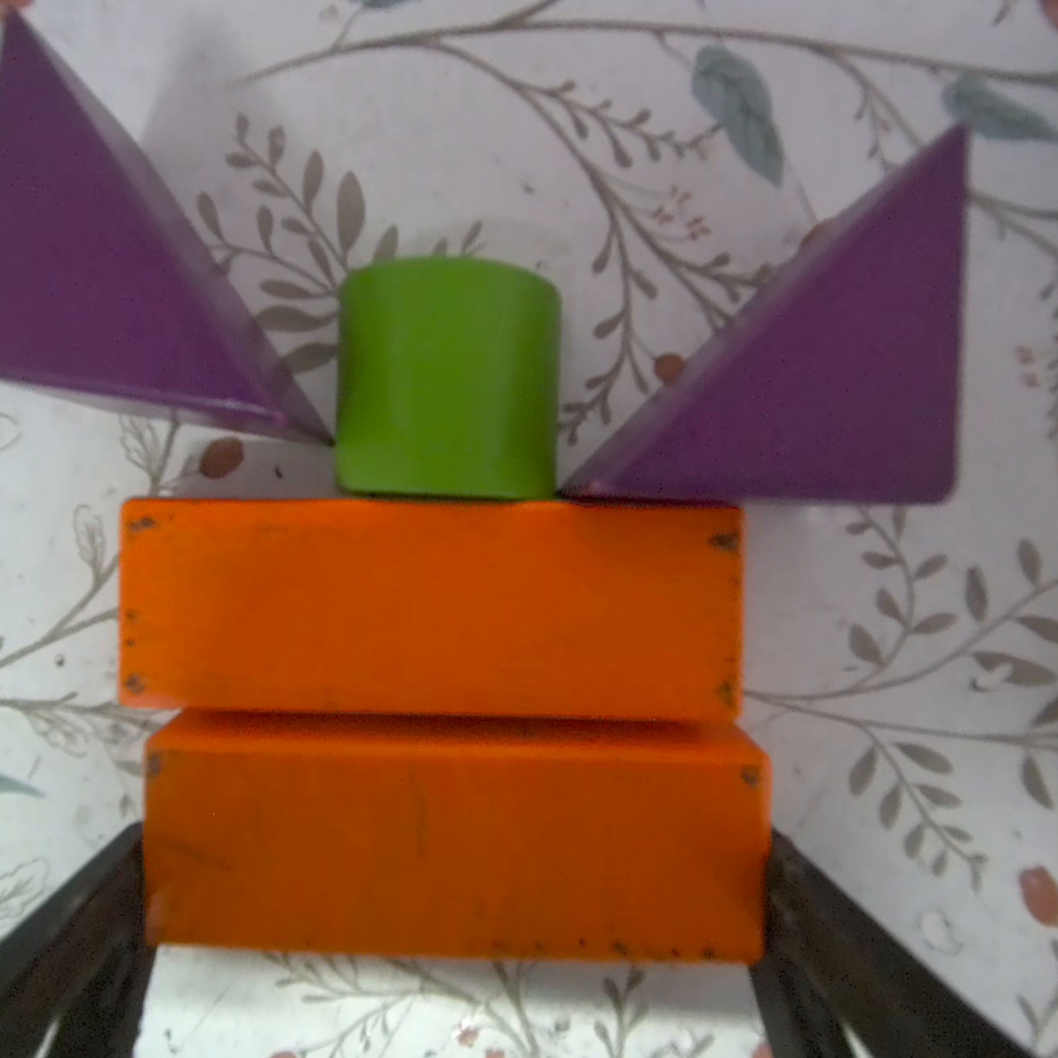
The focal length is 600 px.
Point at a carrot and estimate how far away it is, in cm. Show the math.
Location: (447, 552)
Edge pixels: (120, 597), (743, 617)
Size in the image = √((743 − 120)² + (617 − 597)²) = 623 px
Real size ≈ 8.8 cm
Depth = focal length × real size / size in the image = 600 × 8.8 / 623 = 8.5 cm
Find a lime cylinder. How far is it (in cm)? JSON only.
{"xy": [447, 379], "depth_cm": 8.2}
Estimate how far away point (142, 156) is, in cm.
9.4
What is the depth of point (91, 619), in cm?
10.1
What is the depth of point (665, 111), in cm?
9.7
